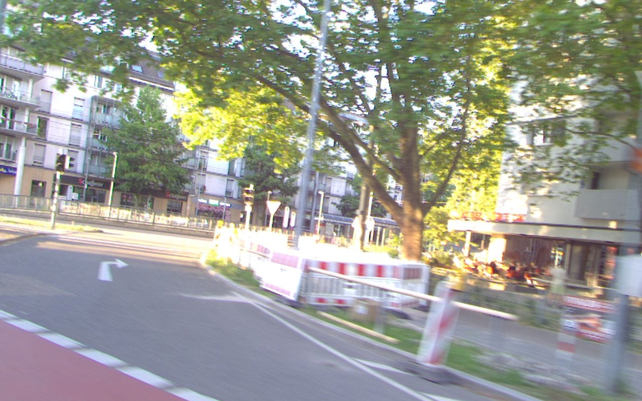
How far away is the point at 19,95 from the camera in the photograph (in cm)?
5492

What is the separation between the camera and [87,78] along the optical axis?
18.1 m

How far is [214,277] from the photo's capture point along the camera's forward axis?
15.0 m

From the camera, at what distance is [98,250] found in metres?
17.5

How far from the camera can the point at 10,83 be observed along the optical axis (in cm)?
5403

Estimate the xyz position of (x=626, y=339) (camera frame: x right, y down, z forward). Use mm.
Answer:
(3841, 1670, 6262)

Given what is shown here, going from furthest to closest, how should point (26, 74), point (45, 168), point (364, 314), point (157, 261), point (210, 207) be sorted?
point (210, 207), point (45, 168), point (26, 74), point (157, 261), point (364, 314)

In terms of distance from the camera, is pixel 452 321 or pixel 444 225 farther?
pixel 444 225

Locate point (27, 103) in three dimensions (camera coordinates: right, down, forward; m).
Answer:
(-28.32, -8.91, 52.98)

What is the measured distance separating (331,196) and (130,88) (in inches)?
2314

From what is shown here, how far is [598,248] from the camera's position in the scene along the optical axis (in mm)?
25350

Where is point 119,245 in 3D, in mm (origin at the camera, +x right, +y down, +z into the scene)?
(-8017, 1753, 21272)

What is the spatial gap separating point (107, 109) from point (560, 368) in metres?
61.5

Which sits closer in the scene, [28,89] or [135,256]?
[135,256]

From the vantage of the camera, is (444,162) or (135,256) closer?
(135,256)

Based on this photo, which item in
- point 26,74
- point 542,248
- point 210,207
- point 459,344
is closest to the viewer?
point 459,344

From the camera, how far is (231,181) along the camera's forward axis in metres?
68.7

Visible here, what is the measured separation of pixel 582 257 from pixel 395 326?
20601 mm

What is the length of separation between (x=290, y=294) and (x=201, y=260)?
32.4 ft

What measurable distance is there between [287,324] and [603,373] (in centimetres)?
501

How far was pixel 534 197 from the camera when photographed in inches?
1138

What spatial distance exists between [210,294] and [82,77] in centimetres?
1051

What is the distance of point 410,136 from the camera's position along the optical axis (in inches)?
860
